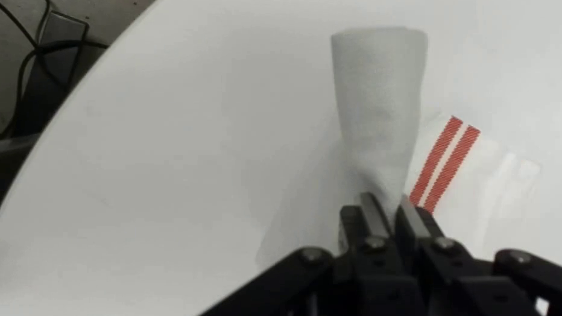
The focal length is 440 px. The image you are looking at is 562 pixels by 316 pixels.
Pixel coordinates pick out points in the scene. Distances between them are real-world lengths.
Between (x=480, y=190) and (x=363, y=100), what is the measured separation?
22.7cm

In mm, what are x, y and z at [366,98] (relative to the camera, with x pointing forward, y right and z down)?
(155, 30, -21)

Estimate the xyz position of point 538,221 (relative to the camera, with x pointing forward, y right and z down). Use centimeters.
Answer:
(35.4, 21.2, 5.2)

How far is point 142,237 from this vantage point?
28.8 cm

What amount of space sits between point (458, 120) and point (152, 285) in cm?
25.0

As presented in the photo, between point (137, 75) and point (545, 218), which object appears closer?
point (137, 75)

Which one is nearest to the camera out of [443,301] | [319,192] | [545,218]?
[443,301]

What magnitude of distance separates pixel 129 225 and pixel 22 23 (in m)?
0.875

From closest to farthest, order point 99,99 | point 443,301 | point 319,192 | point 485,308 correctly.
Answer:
point 485,308 → point 443,301 → point 99,99 → point 319,192

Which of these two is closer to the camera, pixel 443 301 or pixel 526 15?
pixel 443 301

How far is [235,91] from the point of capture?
0.294m

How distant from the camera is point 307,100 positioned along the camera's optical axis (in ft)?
1.002

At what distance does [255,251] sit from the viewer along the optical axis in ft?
0.999

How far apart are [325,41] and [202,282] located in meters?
0.183

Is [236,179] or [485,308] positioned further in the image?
[236,179]

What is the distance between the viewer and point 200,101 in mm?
289

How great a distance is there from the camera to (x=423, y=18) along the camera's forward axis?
1.044ft

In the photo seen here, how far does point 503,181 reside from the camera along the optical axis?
0.343 metres

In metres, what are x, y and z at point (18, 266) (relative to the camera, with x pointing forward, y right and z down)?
(0.275, -0.159, 0.066)

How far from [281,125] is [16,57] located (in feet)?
2.922

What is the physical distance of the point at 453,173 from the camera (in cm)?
33.4

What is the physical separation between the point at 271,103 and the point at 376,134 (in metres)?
0.152

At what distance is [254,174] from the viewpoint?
0.988 ft
